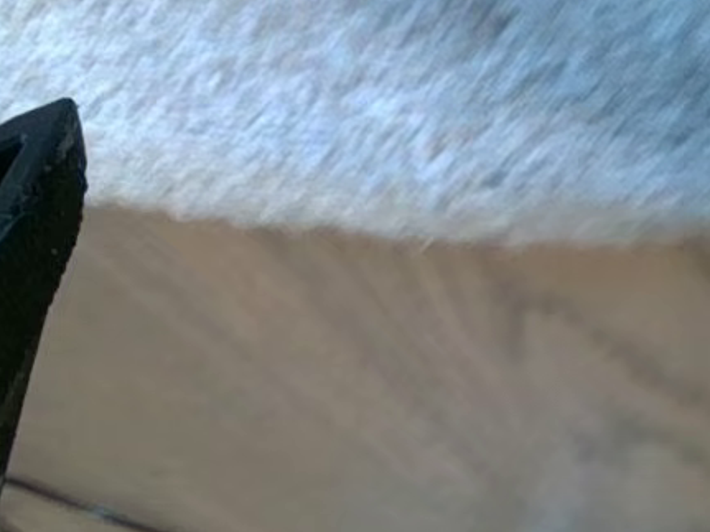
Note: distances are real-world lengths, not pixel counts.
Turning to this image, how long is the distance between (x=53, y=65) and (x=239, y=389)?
0.221 metres

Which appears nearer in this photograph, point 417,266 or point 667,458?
point 417,266

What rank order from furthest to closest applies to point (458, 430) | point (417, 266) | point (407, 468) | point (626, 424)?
1. point (407, 468)
2. point (458, 430)
3. point (626, 424)
4. point (417, 266)

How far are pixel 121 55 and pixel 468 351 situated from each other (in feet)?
0.498

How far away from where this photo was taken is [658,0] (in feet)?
0.510

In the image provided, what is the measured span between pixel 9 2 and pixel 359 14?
0.250 feet

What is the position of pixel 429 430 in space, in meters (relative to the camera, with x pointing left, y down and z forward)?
(-0.027, 0.061, 0.399)

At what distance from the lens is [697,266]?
9.20 inches

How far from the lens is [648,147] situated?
19.0 cm

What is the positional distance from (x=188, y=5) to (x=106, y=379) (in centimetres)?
30.9

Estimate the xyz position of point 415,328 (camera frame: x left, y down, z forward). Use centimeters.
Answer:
(-1.8, 1.8, 31.7)

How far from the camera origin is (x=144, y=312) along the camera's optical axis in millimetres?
381

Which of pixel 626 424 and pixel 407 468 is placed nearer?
pixel 626 424

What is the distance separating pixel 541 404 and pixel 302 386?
10.0 centimetres

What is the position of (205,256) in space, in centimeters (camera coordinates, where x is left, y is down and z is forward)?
(4.4, -0.3, 31.7)

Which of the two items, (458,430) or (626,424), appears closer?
(626,424)

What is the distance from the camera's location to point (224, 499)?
2.011ft

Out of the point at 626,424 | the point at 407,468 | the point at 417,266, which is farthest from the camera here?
the point at 407,468

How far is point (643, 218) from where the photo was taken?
21.3 centimetres

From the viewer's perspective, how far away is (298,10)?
183 millimetres

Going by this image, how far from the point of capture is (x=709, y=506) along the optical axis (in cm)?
37.5

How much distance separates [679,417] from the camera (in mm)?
316

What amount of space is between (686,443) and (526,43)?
0.198 meters
